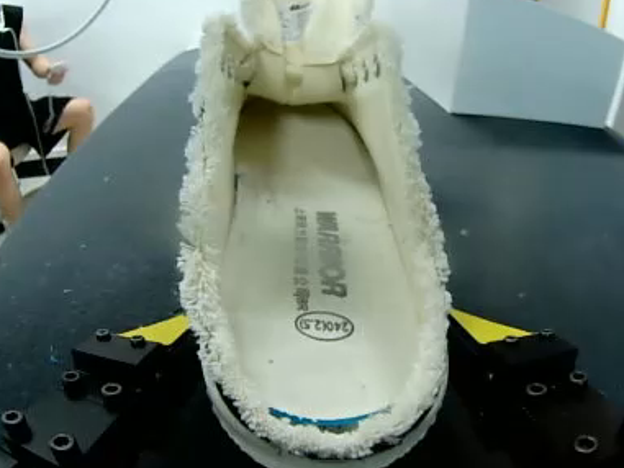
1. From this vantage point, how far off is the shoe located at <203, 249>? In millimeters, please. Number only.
91
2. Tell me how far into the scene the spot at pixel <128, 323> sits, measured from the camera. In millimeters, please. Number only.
128
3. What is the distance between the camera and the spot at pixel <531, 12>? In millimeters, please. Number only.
251
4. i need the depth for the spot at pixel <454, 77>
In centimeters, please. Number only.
30.6
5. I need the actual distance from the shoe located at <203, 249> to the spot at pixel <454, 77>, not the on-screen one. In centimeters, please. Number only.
32.1
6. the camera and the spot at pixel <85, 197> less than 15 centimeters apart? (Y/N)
N
